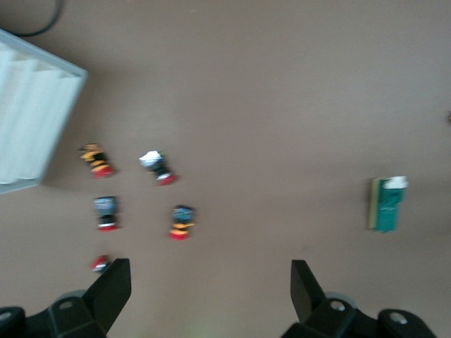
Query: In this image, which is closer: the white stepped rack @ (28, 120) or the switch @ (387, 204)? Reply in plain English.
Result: The white stepped rack is closer to the camera.
